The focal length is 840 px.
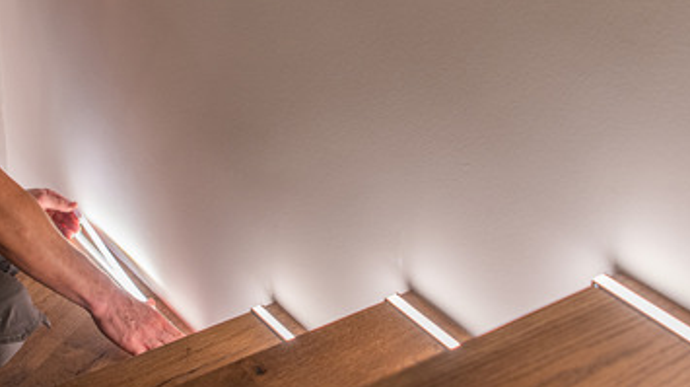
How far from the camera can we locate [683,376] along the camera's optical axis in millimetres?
1037

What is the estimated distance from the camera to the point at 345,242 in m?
1.61

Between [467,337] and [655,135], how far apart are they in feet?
1.80

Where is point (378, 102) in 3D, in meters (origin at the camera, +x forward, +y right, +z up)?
(1.40, 0.05, 0.15)

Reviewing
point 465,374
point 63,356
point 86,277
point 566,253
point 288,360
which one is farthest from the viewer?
point 63,356

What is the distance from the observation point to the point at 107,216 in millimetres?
2556

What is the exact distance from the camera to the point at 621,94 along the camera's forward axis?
41.2 inches

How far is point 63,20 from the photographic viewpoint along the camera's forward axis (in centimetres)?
229

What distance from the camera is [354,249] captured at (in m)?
1.59

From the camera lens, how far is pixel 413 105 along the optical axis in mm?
1343

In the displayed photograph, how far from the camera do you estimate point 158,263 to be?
7.79ft

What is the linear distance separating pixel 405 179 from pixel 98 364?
1047mm

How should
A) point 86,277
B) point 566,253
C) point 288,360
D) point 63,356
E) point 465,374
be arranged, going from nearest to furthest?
point 465,374 < point 566,253 < point 288,360 < point 86,277 < point 63,356

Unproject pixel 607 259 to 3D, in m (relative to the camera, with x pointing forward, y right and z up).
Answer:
(1.16, 0.36, -0.09)

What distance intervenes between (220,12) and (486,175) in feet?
2.25

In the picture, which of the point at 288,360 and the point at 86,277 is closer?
the point at 288,360

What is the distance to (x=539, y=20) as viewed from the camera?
1101 millimetres

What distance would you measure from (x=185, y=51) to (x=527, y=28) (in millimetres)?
911

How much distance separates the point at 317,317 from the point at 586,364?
836mm

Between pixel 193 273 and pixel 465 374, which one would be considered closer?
pixel 465 374

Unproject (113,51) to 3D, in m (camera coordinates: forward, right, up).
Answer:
(2.10, -0.57, 0.35)

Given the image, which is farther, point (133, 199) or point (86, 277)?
point (133, 199)

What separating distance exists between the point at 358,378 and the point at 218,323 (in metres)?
0.69
